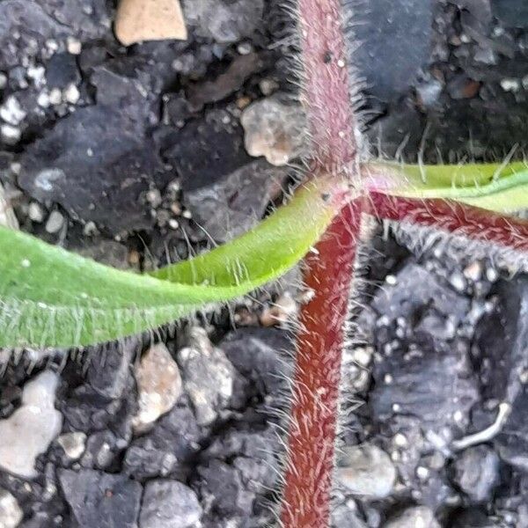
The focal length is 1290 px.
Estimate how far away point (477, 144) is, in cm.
6.9
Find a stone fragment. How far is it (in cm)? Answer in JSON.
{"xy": [97, 162], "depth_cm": 6.7}
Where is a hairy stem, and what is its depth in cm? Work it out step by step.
Pixel: (320, 375)
Edge pixels: (302, 525), (347, 206)
Size in pixels = sqrt((347 - 302)**2 + (525 - 206)**2) = 322 px
True size ~ 1.6 cm
Distance from the camera = focal length * true size / size in pixels = 1290 * 1.6 / 322 = 6.4 cm
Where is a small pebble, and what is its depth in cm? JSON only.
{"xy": [156, 385], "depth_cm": 6.8}
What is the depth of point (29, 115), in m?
0.067
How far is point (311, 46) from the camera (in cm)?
6.5
